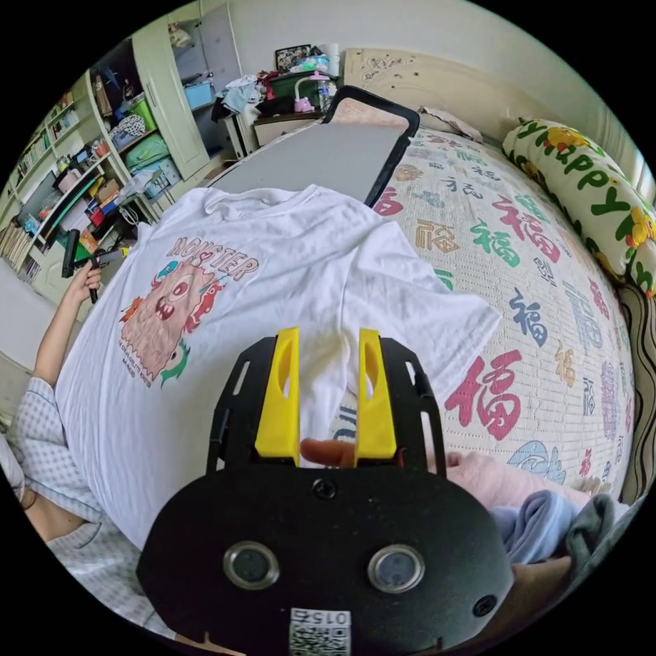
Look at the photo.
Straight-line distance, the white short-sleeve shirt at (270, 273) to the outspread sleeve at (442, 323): 29 cm.
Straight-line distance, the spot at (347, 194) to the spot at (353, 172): 15 cm.
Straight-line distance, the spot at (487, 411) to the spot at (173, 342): 50 cm.
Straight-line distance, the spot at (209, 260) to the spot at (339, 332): 30 cm.
